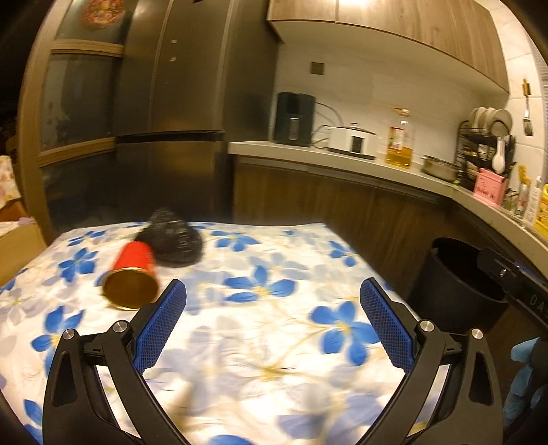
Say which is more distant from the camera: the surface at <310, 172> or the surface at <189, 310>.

Farther: the surface at <310, 172>

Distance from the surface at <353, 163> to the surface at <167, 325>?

roughly 806 millimeters

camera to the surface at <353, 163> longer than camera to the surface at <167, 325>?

yes

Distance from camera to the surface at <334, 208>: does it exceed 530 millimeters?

yes

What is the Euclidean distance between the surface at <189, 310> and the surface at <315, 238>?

It comes to 343 millimeters.

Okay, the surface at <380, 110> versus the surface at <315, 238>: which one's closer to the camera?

It looks like the surface at <315, 238> is nearer.

